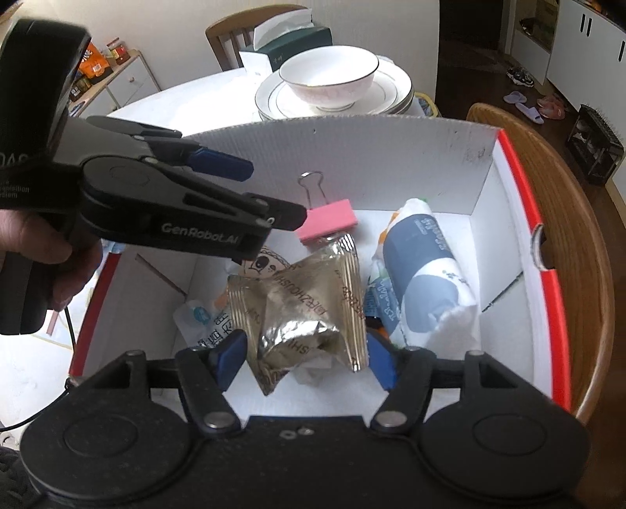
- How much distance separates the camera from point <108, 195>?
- about 8.2 cm
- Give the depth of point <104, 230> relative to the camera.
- about 8.8 cm
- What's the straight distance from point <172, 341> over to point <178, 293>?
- about 4.6 cm
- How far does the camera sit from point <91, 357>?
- about 15.1 cm
